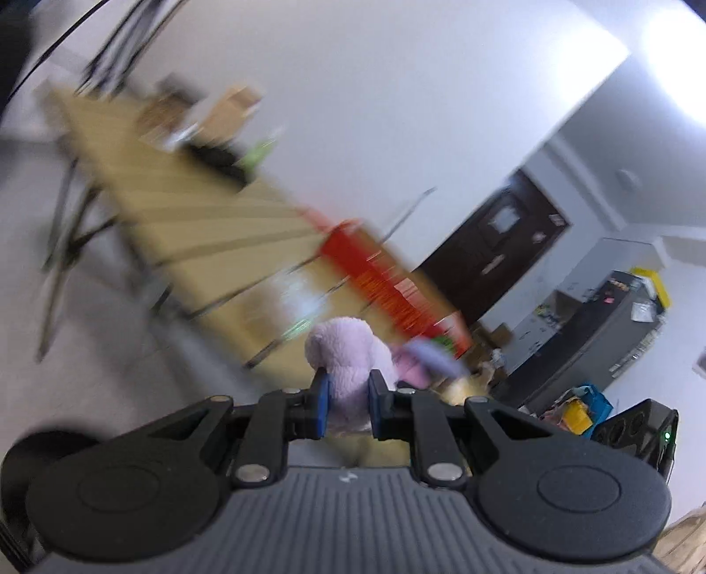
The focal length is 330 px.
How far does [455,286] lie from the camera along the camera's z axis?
3.916 m

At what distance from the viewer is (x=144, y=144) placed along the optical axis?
373mm

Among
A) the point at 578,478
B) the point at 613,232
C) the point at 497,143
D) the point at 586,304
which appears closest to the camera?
the point at 578,478

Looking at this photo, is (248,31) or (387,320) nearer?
(387,320)

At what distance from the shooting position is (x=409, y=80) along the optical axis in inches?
61.34

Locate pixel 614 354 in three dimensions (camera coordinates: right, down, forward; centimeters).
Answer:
(216.4, 46.9, 200.3)

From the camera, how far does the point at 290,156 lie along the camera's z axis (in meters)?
1.788

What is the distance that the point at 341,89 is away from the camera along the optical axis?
1645 mm

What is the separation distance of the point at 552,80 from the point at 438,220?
3.903 feet

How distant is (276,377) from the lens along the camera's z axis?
0.258 meters

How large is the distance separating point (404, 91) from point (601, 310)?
2271 millimetres

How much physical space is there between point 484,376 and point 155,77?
3937 millimetres

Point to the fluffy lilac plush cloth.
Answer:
[348,353]

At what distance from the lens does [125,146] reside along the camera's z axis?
326 millimetres

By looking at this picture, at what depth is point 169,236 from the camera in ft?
0.919

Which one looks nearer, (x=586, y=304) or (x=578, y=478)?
(x=578, y=478)

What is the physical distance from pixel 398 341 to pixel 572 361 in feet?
7.636

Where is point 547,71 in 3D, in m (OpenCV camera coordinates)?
(1.194, -1.353, 1.356)
